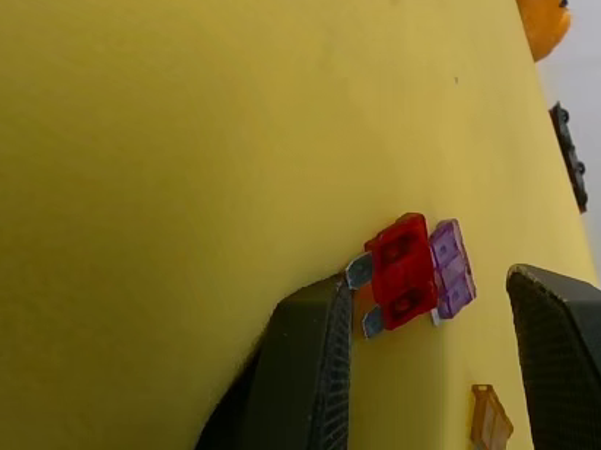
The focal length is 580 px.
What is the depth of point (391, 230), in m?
0.108
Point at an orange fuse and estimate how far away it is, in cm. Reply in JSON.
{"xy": [489, 430], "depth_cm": 13.5}
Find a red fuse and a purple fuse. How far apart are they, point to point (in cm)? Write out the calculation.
Red fuse: at (403, 273), depth ≈ 10.5 cm
Purple fuse: at (450, 270), depth ≈ 12.2 cm
Gap across the image ≈ 1.1 cm
Depth gap = 12.2 - 10.5 = 1.7 cm
Total distance = √(gap across the image² + depth gap²) = √(1.1² + 1.7²) = 2.0 cm
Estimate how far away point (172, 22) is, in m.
0.074
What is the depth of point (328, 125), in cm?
10.6
